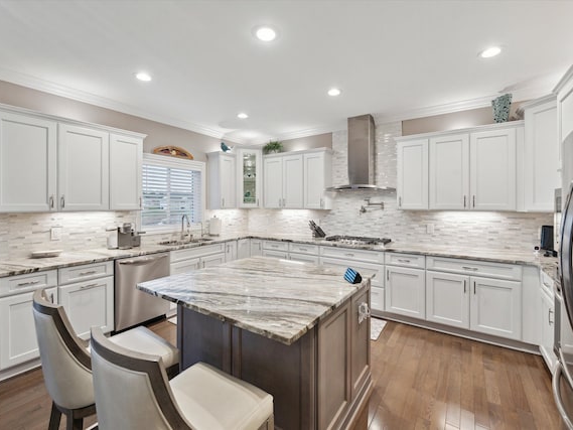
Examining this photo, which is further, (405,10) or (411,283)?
(411,283)

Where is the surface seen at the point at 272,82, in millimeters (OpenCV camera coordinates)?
(-158, -1457, 3063)

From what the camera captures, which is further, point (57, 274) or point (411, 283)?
point (411, 283)

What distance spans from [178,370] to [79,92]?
3.34 metres

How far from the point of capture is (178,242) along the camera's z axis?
422cm

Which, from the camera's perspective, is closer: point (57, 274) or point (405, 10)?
point (405, 10)

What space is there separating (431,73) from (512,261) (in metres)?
2.07

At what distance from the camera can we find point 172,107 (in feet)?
12.5

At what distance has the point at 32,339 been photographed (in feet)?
8.06

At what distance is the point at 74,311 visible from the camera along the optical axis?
2.74 metres

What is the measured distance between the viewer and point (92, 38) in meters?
2.22

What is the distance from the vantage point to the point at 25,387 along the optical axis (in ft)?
7.46

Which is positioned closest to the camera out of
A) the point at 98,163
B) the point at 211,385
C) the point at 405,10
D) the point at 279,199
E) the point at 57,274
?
the point at 211,385

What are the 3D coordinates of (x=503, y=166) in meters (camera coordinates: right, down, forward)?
(2.44, -0.55, 3.19)

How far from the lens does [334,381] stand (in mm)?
1681

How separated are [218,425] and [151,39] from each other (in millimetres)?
2656

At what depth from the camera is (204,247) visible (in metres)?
4.16

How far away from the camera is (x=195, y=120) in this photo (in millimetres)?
4411

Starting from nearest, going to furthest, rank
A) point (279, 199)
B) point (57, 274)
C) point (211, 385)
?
point (211, 385) < point (57, 274) < point (279, 199)

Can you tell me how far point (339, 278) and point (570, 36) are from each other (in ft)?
8.63

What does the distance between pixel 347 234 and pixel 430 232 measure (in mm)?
1229

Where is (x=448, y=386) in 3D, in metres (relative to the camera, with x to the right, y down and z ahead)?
(1.33, 1.41, 2.32)

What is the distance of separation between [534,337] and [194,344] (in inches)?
126
